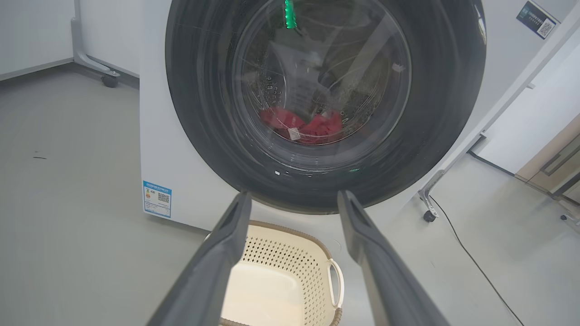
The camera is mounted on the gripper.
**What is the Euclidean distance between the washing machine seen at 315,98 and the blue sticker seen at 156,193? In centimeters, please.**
39.1 cm

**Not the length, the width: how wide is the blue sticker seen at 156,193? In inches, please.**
2.4 in

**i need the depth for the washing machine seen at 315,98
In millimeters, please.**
427 mm

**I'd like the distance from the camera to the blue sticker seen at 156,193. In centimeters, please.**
47.4 cm

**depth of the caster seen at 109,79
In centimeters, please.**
86.8 cm

